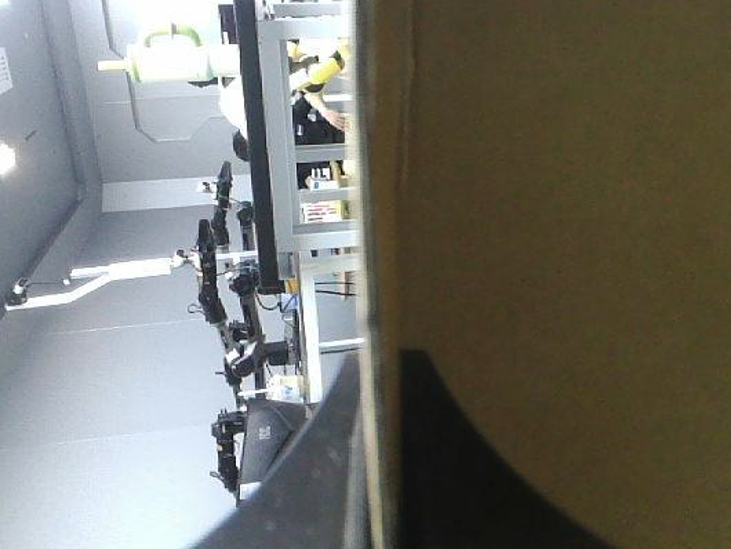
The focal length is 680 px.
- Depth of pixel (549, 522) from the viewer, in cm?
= 7
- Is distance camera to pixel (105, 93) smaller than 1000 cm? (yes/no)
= yes
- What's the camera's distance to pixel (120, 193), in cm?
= 577
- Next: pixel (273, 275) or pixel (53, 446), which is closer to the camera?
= pixel (273, 275)
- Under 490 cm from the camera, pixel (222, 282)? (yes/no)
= yes
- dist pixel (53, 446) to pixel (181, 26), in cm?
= 247
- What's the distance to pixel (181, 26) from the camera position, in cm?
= 206
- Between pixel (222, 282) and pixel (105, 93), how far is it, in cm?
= 370
